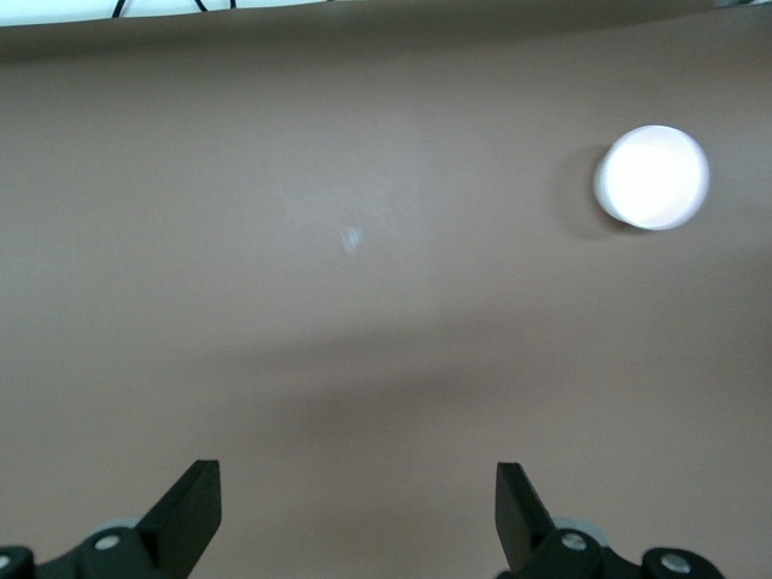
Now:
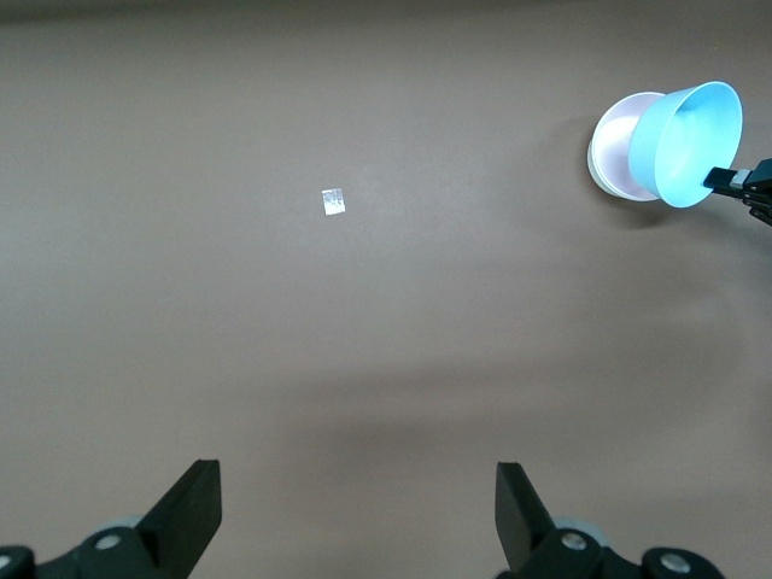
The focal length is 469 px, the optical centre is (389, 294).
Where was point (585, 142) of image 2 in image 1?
[593, 168]
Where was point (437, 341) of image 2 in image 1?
[452, 362]
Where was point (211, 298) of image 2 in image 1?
[223, 328]
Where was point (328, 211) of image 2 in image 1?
[338, 232]
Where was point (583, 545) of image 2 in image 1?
on the gripper
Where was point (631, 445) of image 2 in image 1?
[630, 448]
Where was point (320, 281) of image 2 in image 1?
[335, 307]
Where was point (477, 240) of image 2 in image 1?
[489, 263]
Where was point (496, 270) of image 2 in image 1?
[507, 291]
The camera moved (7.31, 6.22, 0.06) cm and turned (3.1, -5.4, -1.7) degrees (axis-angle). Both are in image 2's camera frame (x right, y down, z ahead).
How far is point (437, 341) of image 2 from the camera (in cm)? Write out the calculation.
Same point in image 1: (452, 362)
Lens distortion: small
Corrected for the turn = (452, 362) rotated by (-3.1, 5.4, 1.7) degrees = (496, 392)
Parallax in x = 496 - 437 = 59 px
Pixels from centre = 496 - 389 = 107 px
Depth = (focal length * move right - pixels from centre * move ahead) / parallax = (469 * 7.31 - 107 * 0.06) / 59 = (3428.39 - 6.42) / 59 = 3421.97 / 59 = 58.0 cm
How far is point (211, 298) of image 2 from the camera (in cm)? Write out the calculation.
Same point in image 1: (223, 328)
Lens distortion: small
Corrected for the turn = (223, 328) rotated by (-3.1, 5.4, 1.7) degrees = (269, 348)
Parallax in x = 269 - 211 = 58 px
Pixels from centre = 269 - 389 = -120 px
Depth = (focal length * move right - pixels from centre * move ahead) / parallax = (469 * 7.31 - (-120) * 0.06) / 58 = (3428.39 - (-7.2)) / 58 = 3435.59 / 58 = 59.2 cm
